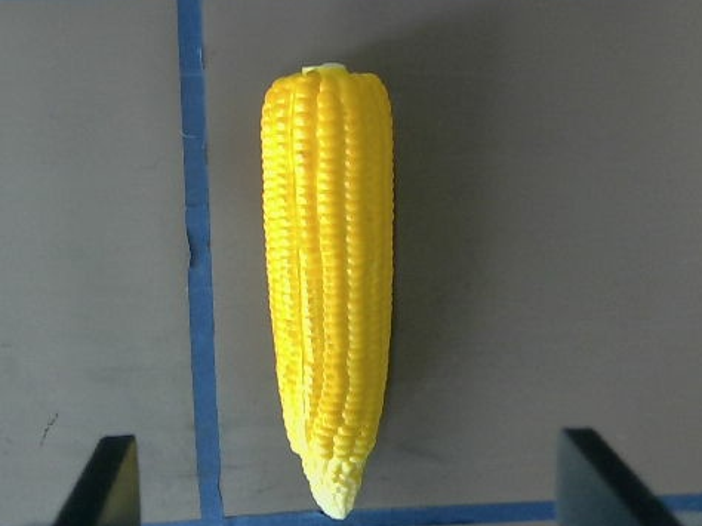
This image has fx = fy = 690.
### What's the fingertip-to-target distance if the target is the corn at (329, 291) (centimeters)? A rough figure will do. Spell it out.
Ten centimetres

